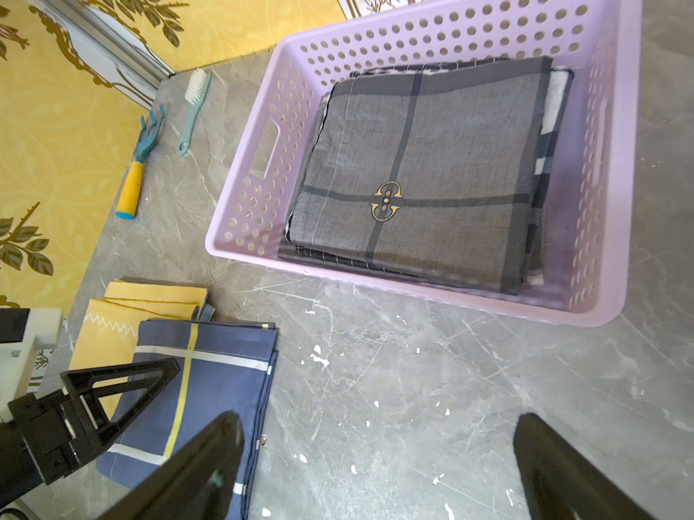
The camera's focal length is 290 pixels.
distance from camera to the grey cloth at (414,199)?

270 mm

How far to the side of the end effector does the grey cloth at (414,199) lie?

Right 38 mm

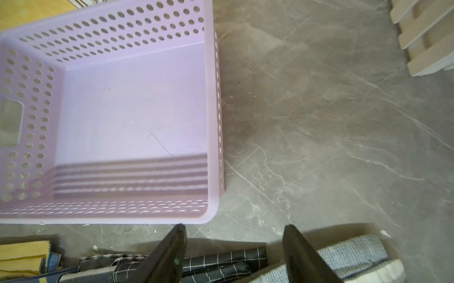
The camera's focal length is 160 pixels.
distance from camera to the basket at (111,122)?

280 mm

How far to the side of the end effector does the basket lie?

Left 213 mm

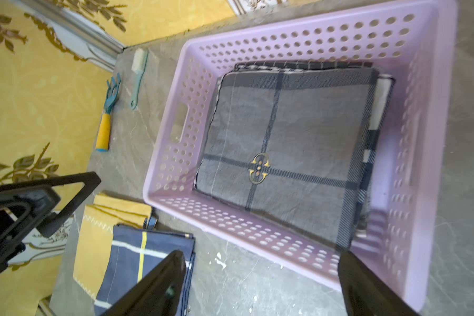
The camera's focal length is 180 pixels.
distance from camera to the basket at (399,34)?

193 mm

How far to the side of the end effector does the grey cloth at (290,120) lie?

Right 44 mm

